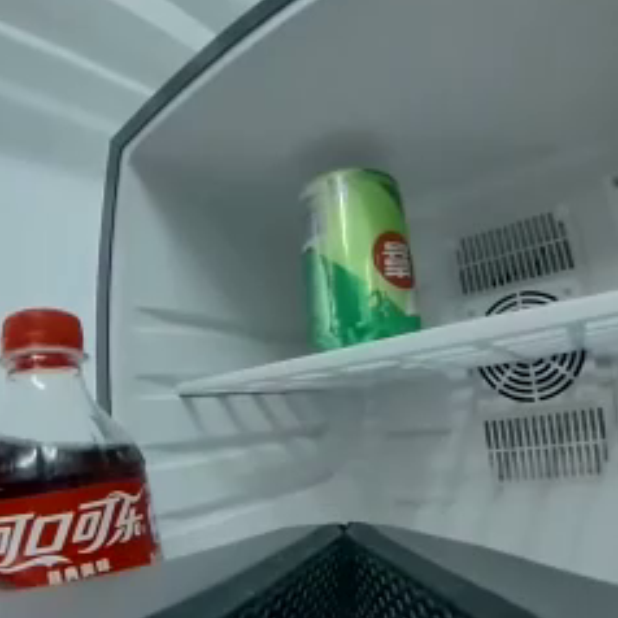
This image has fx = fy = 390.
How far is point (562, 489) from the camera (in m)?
0.25
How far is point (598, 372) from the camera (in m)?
0.24
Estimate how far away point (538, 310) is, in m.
0.12
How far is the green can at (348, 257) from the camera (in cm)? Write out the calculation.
Actual span ≈ 5.7 cm
Edges: (306, 262), (410, 250)
Span in pixels = √((410 − 306)² + (262 − 250)²) = 105 px
Distance = focal length × actual span ÷ span in pixels = 390 × 5.7 ÷ 105 = 21.2 cm
